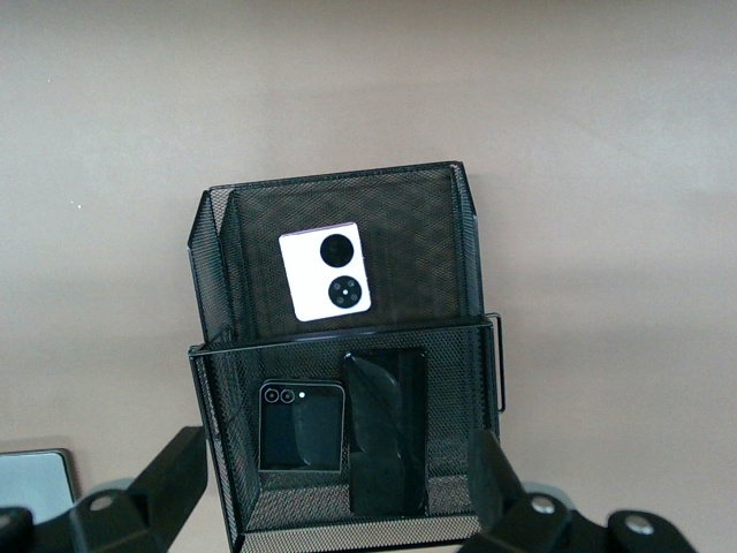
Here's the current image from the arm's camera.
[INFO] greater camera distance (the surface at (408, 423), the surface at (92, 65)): surface at (92, 65)
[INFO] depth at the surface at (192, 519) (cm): 56.0
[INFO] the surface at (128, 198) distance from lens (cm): 49.2
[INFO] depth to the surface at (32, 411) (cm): 54.0
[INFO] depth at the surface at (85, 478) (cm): 55.4
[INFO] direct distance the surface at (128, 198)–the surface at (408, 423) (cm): 38.5
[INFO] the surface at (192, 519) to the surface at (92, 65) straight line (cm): 54.4
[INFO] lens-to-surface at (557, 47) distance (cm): 45.5
